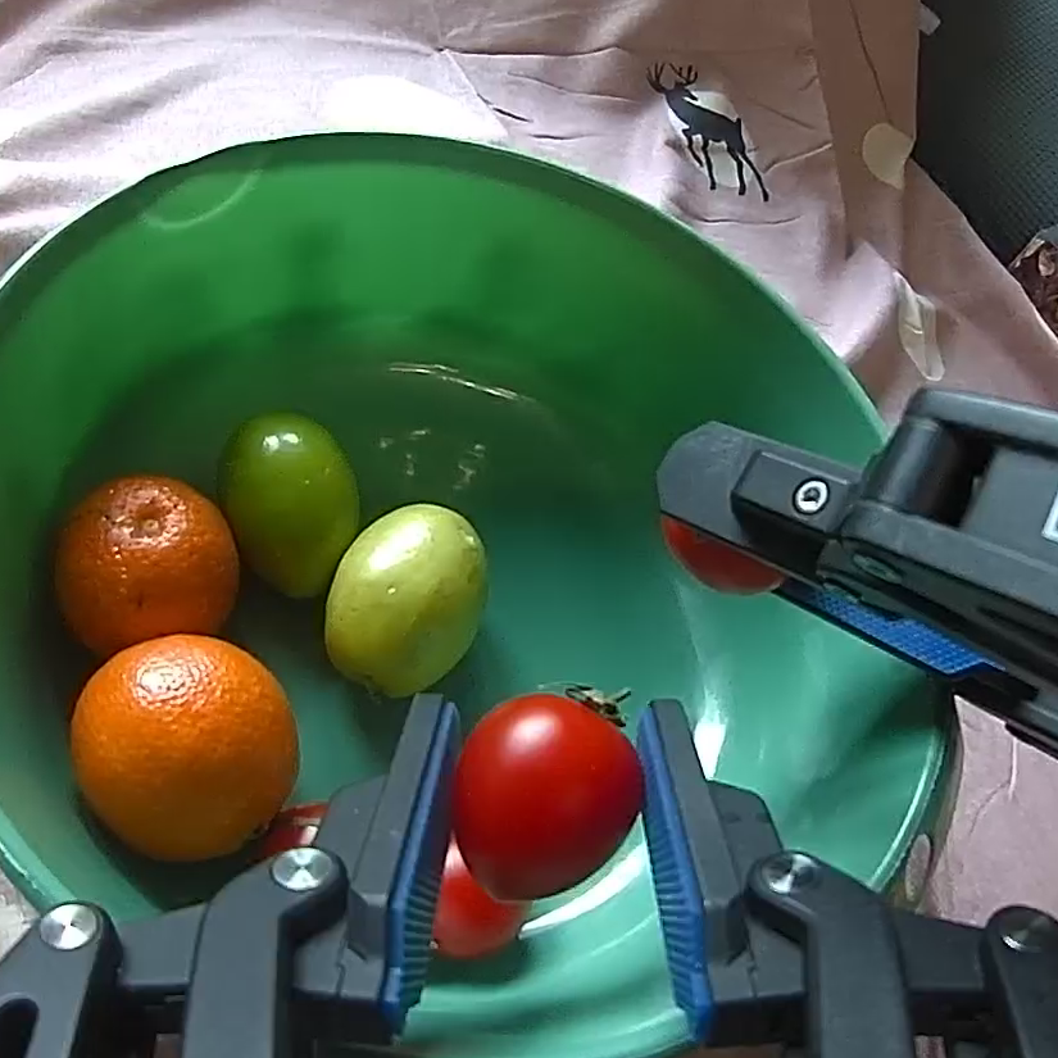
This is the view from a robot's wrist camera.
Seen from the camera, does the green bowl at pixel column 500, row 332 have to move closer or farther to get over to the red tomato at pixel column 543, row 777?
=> Closer
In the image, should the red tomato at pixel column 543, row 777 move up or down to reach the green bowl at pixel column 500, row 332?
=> Up
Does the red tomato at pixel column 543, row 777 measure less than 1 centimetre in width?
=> No
